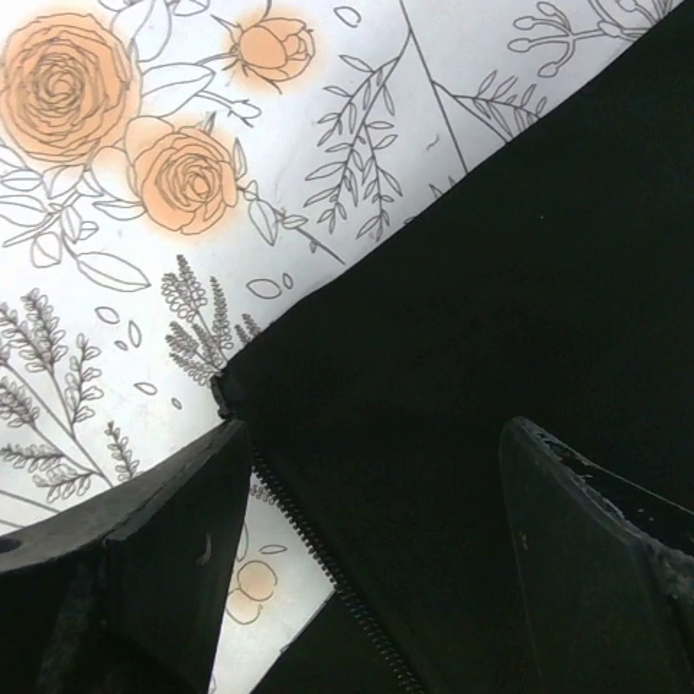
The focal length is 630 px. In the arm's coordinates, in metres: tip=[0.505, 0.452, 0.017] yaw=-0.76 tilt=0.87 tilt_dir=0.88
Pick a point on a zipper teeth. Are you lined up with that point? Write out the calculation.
Zipper teeth: at (352, 600)
Going straight down, the gripper lands at: (375, 428)
Error right in the image: about -0.006 m
Error up in the image: about -0.043 m
Image right, in the arm's axes = (cos(yaw), sin(yaw)) = (cos(-0.76), sin(-0.76)) = (0.725, -0.689)
Image up, in the arm's axes = (-sin(yaw), cos(yaw)) = (0.689, 0.725)
Move = error right * image right + error up * image up = -0.006 * (0.725, -0.689) + (-0.043) * (0.689, 0.725) = (-0.034, -0.027) m
Target = tip + move = (0.505, 0.452) + (-0.034, -0.027) = (0.471, 0.425) m
Length of the move = sqrt((-0.034)^2 + (-0.027)^2) = 0.043 m
Lined up (within 0.02 m)? 0.043 >= 0.02, so no
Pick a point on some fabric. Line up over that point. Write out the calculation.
Fabric: at (684, 288)
Going straight down, the gripper lands at: (375, 428)
Error right in the image: about 0.072 m
Error up in the image: about 0.033 m
Image right, in the arm's axes = (cos(yaw), sin(yaw)) = (cos(-0.76), sin(-0.76)) = (0.725, -0.689)
Image up, in the arm's axes = (-sin(yaw), cos(yaw)) = (0.689, 0.725)
Move = error right * image right + error up * image up = 0.072 * (0.725, -0.689) + 0.033 * (0.689, 0.725) = (0.075, -0.026) m
Target = tip + move = (0.505, 0.452) + (0.075, -0.026) = (0.580, 0.426) m
Length of the move = sqrt(0.075^2 + (-0.026)^2) = 0.079 m
Lined up to begin with (within 0.02 m)? 0.079 >= 0.02, so no
